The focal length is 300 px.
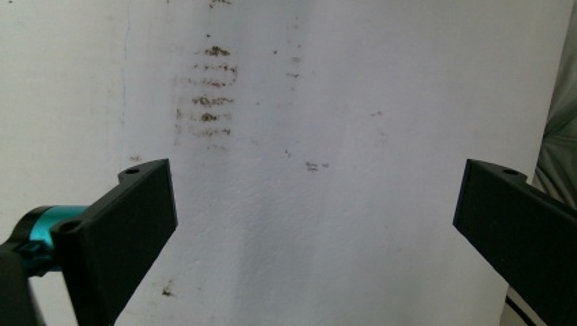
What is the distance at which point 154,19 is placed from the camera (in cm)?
19.9

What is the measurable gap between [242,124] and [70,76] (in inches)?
4.89

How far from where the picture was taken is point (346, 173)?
21.2cm

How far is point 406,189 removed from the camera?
21.4cm

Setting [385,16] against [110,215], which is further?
[385,16]

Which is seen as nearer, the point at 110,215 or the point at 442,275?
the point at 110,215

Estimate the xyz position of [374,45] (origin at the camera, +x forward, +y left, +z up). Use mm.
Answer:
(203, -61, 81)

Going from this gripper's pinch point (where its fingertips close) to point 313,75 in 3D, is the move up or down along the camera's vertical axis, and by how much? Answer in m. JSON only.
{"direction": "up", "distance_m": 0.067}

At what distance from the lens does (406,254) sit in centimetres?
21.9

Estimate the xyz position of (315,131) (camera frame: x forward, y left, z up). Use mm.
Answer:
(209, -20, 22)

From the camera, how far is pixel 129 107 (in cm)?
20.5

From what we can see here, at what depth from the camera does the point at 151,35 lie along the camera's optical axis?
201 mm

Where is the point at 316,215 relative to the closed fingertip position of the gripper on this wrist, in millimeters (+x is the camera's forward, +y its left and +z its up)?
(102, -11, -32)

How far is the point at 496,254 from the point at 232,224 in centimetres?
16.5

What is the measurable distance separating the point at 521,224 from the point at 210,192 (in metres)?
0.179

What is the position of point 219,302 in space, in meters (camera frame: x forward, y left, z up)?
(0.221, 0.051, -0.106)

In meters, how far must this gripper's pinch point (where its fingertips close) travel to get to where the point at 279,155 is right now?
0.100

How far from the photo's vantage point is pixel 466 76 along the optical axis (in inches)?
8.13

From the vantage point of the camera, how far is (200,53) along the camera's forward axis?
20.2 centimetres

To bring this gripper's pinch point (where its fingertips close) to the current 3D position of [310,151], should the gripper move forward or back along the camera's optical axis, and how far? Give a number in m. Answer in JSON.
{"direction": "forward", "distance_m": 0.098}

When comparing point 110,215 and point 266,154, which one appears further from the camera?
point 266,154

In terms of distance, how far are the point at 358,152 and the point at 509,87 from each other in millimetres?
117

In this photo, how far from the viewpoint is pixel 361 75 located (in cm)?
20.5

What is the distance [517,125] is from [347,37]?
13.8cm

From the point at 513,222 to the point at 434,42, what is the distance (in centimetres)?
16.5
